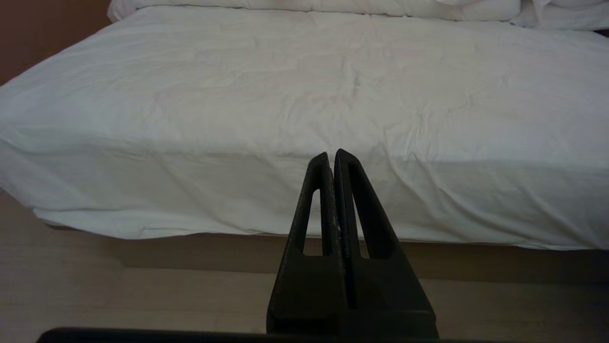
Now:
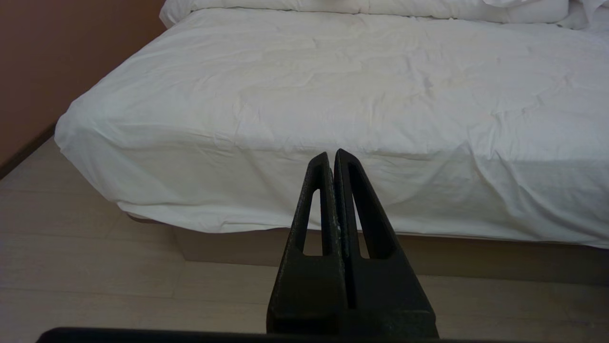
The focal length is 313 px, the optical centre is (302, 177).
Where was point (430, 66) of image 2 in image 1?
[368, 64]
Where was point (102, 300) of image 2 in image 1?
[29, 311]
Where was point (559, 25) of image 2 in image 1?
[512, 23]
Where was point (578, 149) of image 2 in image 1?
[496, 149]
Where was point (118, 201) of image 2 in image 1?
[33, 207]
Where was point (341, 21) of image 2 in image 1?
[291, 19]
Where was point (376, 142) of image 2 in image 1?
[288, 144]
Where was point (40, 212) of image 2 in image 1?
out of view
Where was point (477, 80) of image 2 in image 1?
[412, 78]
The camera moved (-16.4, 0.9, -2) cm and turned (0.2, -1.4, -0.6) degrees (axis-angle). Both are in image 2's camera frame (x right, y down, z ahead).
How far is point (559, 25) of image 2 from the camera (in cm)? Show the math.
Same point in image 1: (512, 23)
Lens distortion: too large to triangulate
Depth ~ 132.8 cm
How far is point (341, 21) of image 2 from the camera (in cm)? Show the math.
Same point in image 1: (291, 19)
Lens distortion: small
With the camera's turn undone = (291, 19) rotated by (-0.2, 1.4, 0.6) degrees = (300, 20)
Disparity in x = 300 - 341 = -41 px
Pixels from centre = 300 - 302 = -2 px
Depth = (focal length * move right - pixels from centre * move ahead) / disparity = (313 * (-16.4) - (-2) * (-2)) / (-41) = (-5133.2 - 4) / (-41) = -5137.2 / (-41) = 125.3 cm
